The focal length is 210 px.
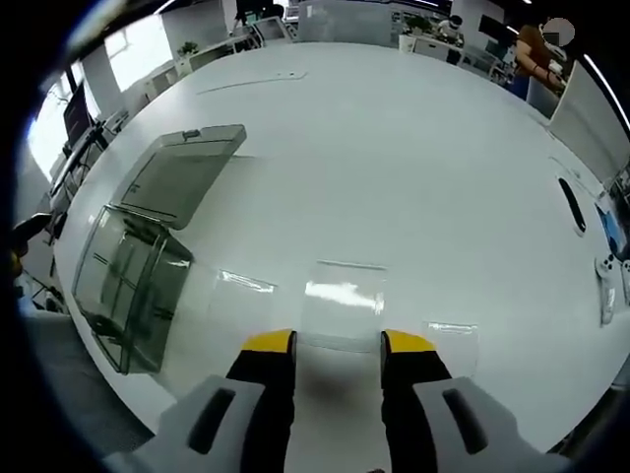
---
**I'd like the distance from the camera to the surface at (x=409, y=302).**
131 mm

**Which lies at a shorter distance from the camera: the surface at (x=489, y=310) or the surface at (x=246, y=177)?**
the surface at (x=489, y=310)

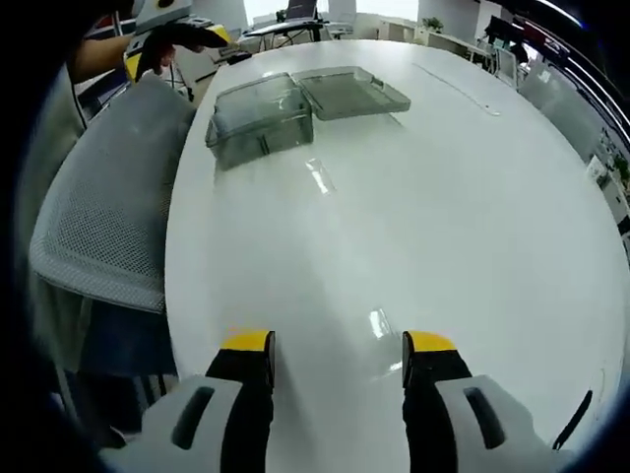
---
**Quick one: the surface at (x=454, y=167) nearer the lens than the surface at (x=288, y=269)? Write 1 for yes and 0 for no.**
0

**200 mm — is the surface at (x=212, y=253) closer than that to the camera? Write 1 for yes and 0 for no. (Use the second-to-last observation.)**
1

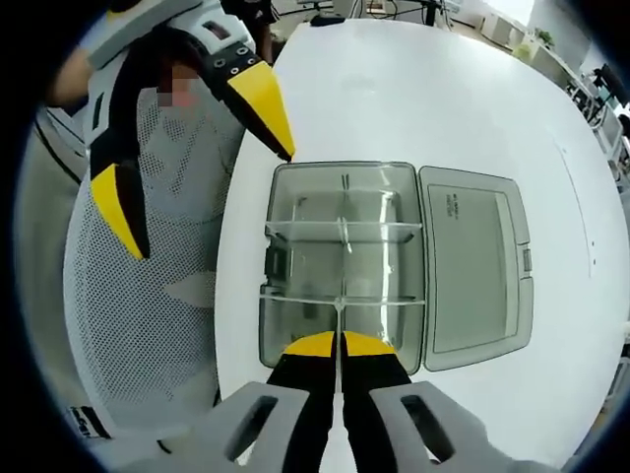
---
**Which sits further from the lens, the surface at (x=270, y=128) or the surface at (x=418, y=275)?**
the surface at (x=418, y=275)

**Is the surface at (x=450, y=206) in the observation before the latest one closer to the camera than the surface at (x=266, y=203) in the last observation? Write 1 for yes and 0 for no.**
1

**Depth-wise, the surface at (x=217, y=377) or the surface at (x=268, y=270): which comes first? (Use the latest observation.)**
the surface at (x=268, y=270)

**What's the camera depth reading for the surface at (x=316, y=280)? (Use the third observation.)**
183 mm

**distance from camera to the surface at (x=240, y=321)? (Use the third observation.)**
183 mm

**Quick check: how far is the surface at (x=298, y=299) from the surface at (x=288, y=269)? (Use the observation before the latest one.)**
24 mm

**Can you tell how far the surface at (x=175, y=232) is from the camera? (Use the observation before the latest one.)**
174 mm

